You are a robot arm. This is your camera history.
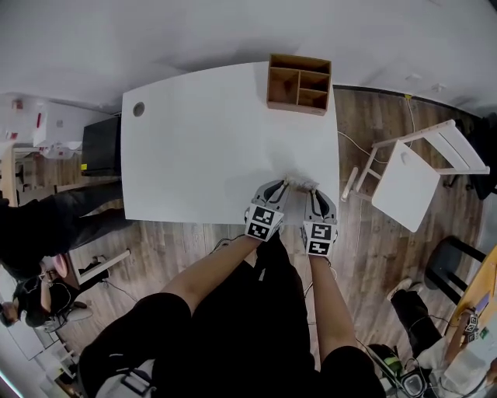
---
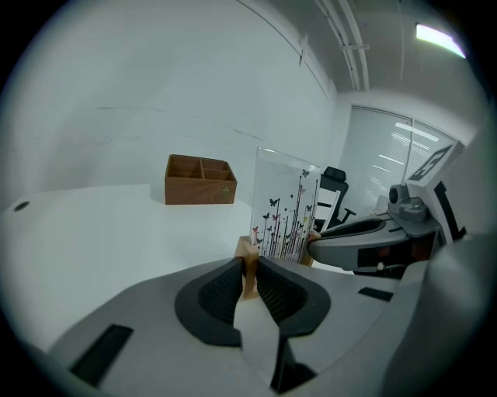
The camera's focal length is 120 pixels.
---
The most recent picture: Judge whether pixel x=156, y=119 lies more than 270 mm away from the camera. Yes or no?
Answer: yes
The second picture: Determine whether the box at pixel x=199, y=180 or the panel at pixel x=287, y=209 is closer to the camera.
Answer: Should be the panel.
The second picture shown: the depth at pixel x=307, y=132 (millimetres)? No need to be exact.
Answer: Approximately 1160 mm.
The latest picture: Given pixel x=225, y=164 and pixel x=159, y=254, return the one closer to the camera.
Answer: I'd say pixel x=159, y=254.
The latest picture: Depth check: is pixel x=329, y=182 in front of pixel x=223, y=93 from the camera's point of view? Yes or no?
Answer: no
